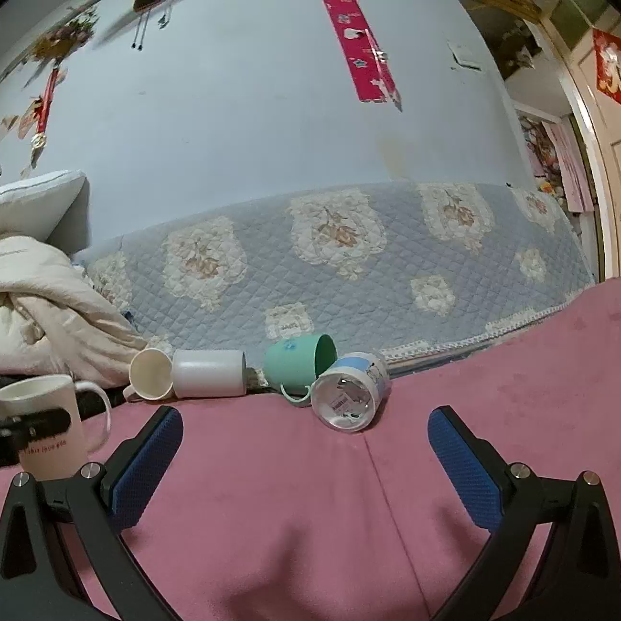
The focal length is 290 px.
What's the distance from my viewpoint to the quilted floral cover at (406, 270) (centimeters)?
56.1
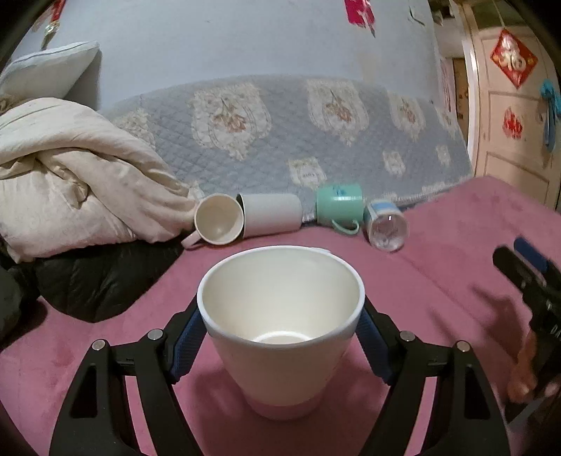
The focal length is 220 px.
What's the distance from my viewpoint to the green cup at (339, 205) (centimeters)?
38.8
